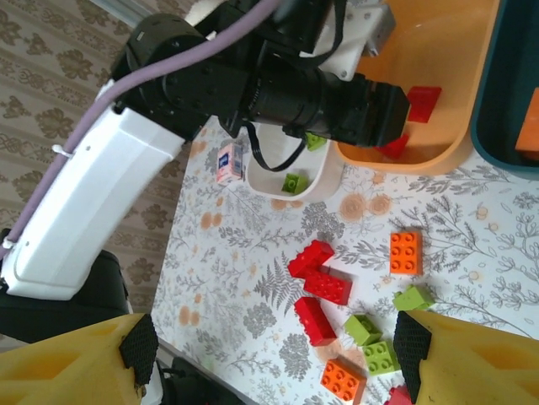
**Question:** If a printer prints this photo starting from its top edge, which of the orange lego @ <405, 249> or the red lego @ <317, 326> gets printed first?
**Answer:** the orange lego

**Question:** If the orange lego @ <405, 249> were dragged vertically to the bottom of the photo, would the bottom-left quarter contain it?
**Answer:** no

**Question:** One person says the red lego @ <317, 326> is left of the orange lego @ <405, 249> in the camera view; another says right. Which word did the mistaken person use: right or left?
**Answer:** right

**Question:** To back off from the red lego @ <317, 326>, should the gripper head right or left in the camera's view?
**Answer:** left

